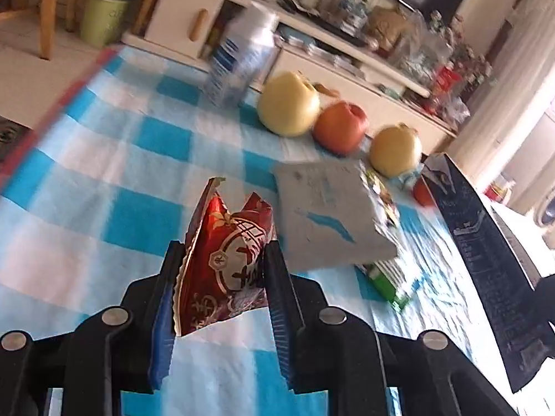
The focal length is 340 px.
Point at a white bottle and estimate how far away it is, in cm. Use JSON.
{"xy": [246, 48], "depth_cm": 38.3}
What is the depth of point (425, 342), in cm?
6.3
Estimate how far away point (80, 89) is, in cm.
32.7
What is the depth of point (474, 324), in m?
0.297
